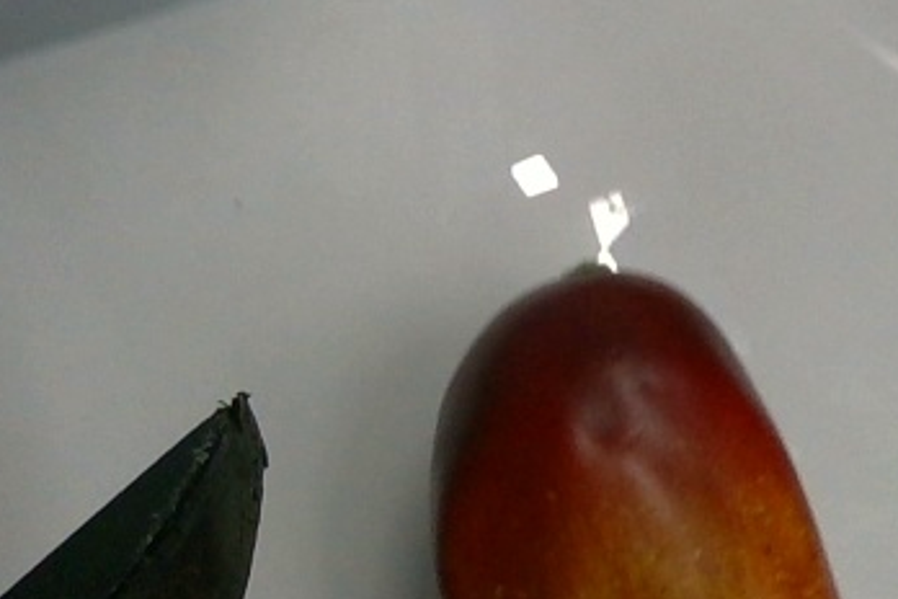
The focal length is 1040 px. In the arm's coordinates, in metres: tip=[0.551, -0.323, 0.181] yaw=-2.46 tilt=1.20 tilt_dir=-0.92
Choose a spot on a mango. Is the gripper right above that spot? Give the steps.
Mango: pixel (638, 577)
Where the gripper would land: (626, 587)
Error right in the image ≈ 0.001 m
Error up in the image ≈ 0.002 m
Image right, in the arm's axes = (cos(yaw), sin(yaw)) = (cos(-2.46), sin(-2.46)) = (-0.777, -0.630)
Image up, in the arm's axes = (-sin(yaw), cos(yaw)) = (0.630, -0.777)
Move = error right × image right + error up × image up = 0.001 × (-0.777, -0.630) + 0.002 × (0.630, -0.777) = (0.000, -0.002) m
Target = tip + move = (0.551, -0.323) + (0.000, -0.002) = (0.551, -0.325) m
Length of the move = √(0.000² + (-0.002)²) = 0.002 m
Lined up (within 0.02 m)? 0.002 < 0.02, so yes
